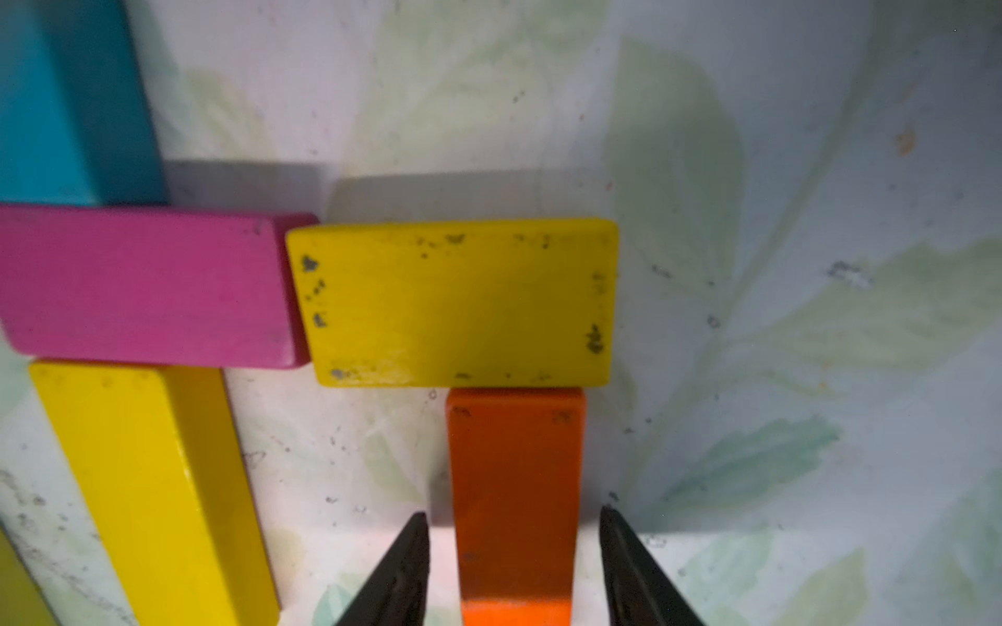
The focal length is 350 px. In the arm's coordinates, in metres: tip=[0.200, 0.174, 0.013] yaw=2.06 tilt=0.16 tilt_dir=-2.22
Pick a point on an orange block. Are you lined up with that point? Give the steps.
Orange block: at (515, 478)
Going straight down, the gripper lands at: (505, 521)
Error right in the picture ≈ 0.002 m
Error up in the picture ≈ 0.024 m
Picture right, in the arm's axes = (cos(yaw), sin(yaw)) = (cos(2.06), sin(2.06)) = (-0.470, 0.883)
Picture up, in the arm's axes = (-sin(yaw), cos(yaw)) = (-0.883, -0.470)
Move = error right × picture right + error up × picture up = 0.002 × (-0.470, 0.883) + 0.024 × (-0.883, -0.470) = (-0.022, -0.010) m
Target = tip + move = (0.200, 0.174) + (-0.022, -0.010) = (0.178, 0.164) m
Distance to move = √((-0.022)² + (-0.010)²) = 0.024 m
Lined up (within 0.02 m)? 0.024 ≥ 0.02, so no
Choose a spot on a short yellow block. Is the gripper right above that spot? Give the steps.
Short yellow block: at (455, 303)
Going straight down, the gripper lands at: (505, 521)
Error right in the picture ≈ -0.009 m
Error up in the picture ≈ 0.060 m
Picture right, in the arm's axes = (cos(yaw), sin(yaw)) = (cos(2.06), sin(2.06)) = (-0.470, 0.883)
Picture up, in the arm's axes = (-sin(yaw), cos(yaw)) = (-0.883, -0.470)
Move = error right × picture right + error up × picture up = -0.009 × (-0.470, 0.883) + 0.060 × (-0.883, -0.470) = (-0.049, -0.036) m
Target = tip + move = (0.200, 0.174) + (-0.049, -0.036) = (0.151, 0.138) m
Distance to move = √((-0.049)² + (-0.036)²) = 0.061 m
Lined up (within 0.02 m)? 0.061 ≥ 0.02, so no
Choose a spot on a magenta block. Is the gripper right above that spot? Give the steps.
Magenta block: at (146, 288)
Going straight down, the gripper lands at: (505, 521)
Error right in the picture ≈ -0.068 m
Error up in the picture ≈ 0.061 m
Picture right, in the arm's axes = (cos(yaw), sin(yaw)) = (cos(2.06), sin(2.06)) = (-0.470, 0.883)
Picture up, in the arm's axes = (-sin(yaw), cos(yaw)) = (-0.883, -0.470)
Move = error right × picture right + error up × picture up = -0.068 × (-0.470, 0.883) + 0.061 × (-0.883, -0.470) = (-0.022, -0.089) m
Target = tip + move = (0.200, 0.174) + (-0.022, -0.089) = (0.178, 0.085) m
Distance to move = √((-0.022)² + (-0.089)²) = 0.092 m
Lined up (within 0.02 m)? 0.092 ≥ 0.02, so no
